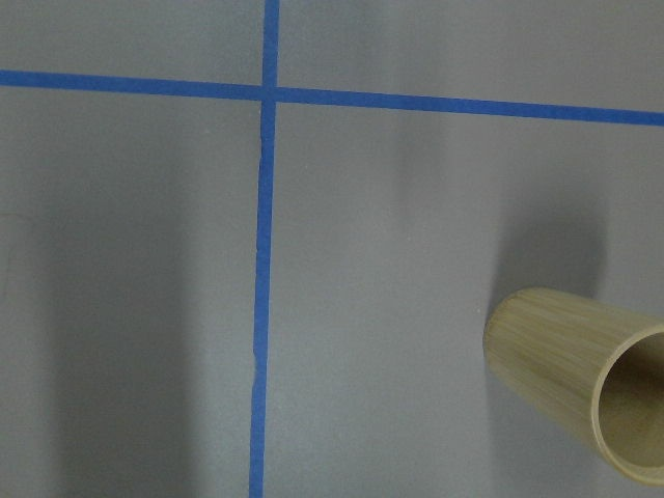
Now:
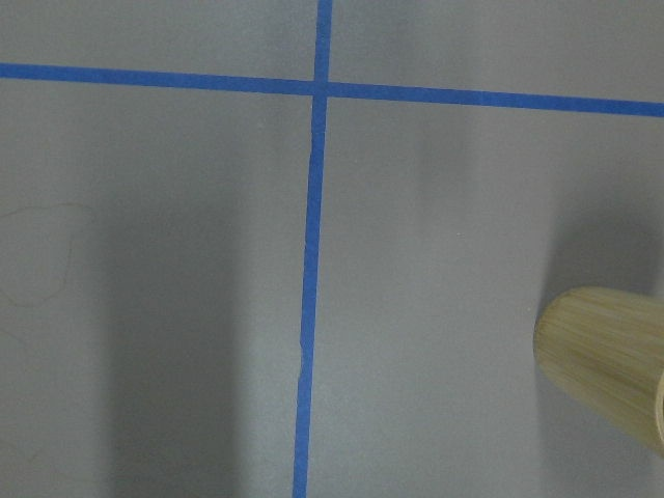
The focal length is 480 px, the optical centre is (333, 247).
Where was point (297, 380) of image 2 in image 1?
[251, 388]
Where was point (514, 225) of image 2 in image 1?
[463, 229]
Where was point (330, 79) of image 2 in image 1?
[279, 84]
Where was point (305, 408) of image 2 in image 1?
[260, 416]
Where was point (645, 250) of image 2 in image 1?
[589, 251]
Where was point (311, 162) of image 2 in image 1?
[261, 168]
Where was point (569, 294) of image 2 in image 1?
[516, 295]
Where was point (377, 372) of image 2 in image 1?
[331, 378]
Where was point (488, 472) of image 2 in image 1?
[441, 471]
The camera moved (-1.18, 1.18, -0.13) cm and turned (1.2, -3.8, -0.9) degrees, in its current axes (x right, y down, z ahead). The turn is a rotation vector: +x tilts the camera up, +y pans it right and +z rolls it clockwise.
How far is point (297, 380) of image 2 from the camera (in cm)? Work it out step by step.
Same point in image 1: (251, 388)
Lens distortion: small
Without the rotation = (251, 388) rotated by (-1.2, 3.8, 0.9) degrees = (281, 397)
Disparity in y = 397 − 380 = 17 px
Pixels from centre = 397 − 247 = 150 px
Depth = (focal length × move down − pixels from centre × move ahead) ÷ disparity = (480 × 1.18 − 150 × (-0.13)) ÷ 17 = (566.4 − (-19.5)) ÷ 17 = 585.9 ÷ 17 = 34.5 cm
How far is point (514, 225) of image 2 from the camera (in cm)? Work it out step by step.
Same point in image 1: (463, 229)
Lens distortion: small
Without the rotation = (463, 229) rotated by (-1.2, 3.8, 0.9) degrees = (498, 241)
Disparity in x = 498 − 514 = -16 px
Pixels from centre = 498 − 333 = 165 px
Depth = (focal length × move right − pixels from centre × move ahead) ÷ disparity = (480 × (-1.18) − 165 × (-0.13)) ÷ (-16) = (-566.4 − (-21.45)) ÷ (-16) = -544.95 ÷ (-16) = 34.1 cm
